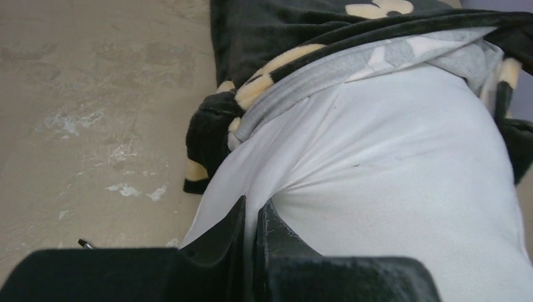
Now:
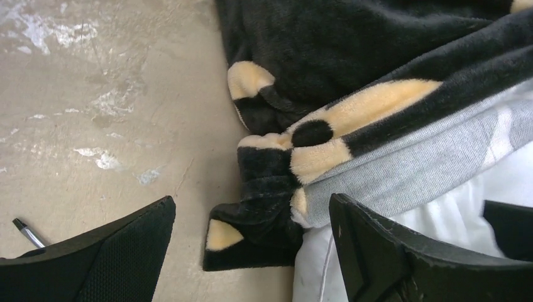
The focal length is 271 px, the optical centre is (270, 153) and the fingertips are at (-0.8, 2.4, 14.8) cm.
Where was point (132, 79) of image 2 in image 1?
[131, 134]
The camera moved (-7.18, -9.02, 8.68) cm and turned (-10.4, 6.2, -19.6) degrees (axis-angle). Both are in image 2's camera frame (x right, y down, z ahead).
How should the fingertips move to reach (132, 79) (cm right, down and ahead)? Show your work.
Same point in image 1: (131, 134)
Lens distortion: small
Corrected for the turn = (131, 134) rotated by (10.4, -6.2, 19.6) degrees = (110, 24)
Parallax in y = 24 - 79 = -55 px
Pixels from centre = 24 - 153 = -129 px
Depth = (focal length · move down - pixels from centre · move ahead) / parallax = (271 · (-9.02) - (-129) · 8.68) / (-55) = (-2444.42 - (-1119.72)) / (-55) = -1324.7 / (-55) = 24.1 cm
Right of the camera ≈ -12.5 cm
Down from the camera ≈ -6.6 cm
Offset = (right, down, depth) - fingertips = (-12.5, -6.6, 24.1) - (-0.8, 2.4, 14.8) = (-11.7, -9.0, 9.3) cm
Between the fingers? no
